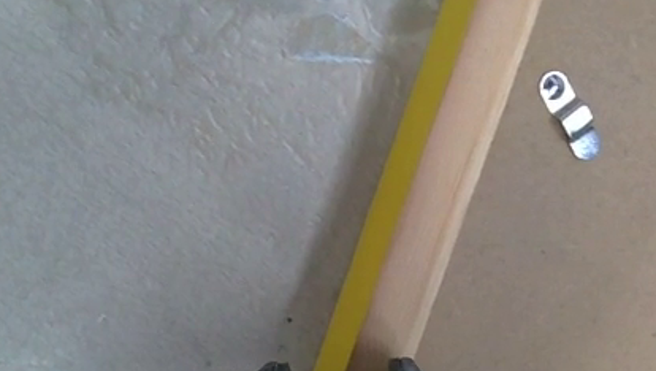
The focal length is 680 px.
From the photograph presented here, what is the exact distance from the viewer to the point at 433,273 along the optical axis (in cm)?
16.4

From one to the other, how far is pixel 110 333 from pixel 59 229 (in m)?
0.025

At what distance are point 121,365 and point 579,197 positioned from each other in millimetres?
119

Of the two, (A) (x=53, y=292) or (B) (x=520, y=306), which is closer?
(A) (x=53, y=292)

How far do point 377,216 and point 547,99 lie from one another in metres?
0.052

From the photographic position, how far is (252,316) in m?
0.158

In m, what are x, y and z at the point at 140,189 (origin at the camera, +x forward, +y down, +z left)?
(0.150, 0.001, 0.040)

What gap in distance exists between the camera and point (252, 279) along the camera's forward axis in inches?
6.18

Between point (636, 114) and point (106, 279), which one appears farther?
point (636, 114)

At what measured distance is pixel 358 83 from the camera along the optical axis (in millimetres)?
159

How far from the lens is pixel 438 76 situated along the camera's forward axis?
15.9 centimetres

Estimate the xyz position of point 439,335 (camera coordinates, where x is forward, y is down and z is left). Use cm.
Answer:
(16.6, 3.7, -2.8)

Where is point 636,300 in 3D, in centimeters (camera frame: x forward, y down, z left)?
(17.8, 3.1, -8.4)

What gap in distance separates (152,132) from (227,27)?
1.08 inches

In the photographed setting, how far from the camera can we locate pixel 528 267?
6.70 inches

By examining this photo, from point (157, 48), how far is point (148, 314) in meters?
0.057

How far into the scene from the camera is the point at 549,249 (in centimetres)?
17.1

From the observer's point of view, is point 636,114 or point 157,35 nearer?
point 157,35

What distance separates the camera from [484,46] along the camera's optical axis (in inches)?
6.30

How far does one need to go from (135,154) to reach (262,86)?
0.102 feet

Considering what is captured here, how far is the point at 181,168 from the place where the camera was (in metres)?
0.152
